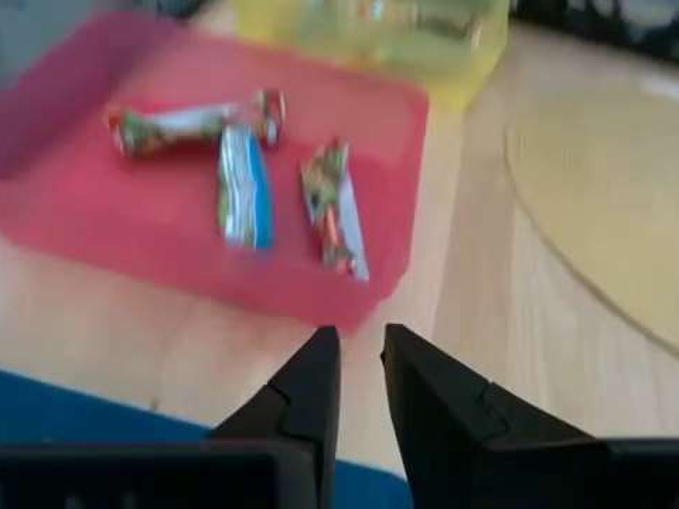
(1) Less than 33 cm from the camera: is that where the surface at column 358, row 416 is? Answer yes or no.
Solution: Yes
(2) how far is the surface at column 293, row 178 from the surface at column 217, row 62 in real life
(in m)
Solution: ~0.104 m
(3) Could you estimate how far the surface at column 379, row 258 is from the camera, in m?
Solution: ~0.314 m
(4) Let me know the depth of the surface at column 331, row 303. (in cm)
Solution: ~24.5 cm
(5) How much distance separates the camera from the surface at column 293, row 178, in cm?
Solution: ~35.5 cm
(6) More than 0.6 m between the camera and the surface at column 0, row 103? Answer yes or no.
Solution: No
